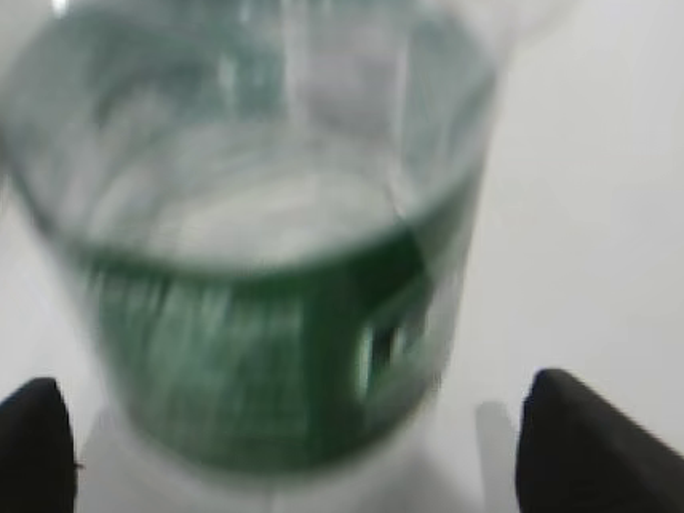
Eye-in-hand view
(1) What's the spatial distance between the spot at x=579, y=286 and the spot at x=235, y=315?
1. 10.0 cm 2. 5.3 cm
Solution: 1
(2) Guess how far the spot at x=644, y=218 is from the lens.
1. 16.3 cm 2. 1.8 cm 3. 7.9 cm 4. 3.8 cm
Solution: 1
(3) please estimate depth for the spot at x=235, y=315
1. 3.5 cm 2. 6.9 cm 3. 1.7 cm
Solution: 2
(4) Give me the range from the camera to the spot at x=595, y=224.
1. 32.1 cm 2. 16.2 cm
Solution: 2
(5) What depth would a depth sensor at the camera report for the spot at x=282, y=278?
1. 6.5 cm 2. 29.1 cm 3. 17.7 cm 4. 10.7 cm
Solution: 1
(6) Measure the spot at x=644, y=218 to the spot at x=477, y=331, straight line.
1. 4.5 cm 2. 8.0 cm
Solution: 1
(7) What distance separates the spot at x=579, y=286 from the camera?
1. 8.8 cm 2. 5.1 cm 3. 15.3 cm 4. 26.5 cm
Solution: 3
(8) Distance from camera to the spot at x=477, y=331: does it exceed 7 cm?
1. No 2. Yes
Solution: 2
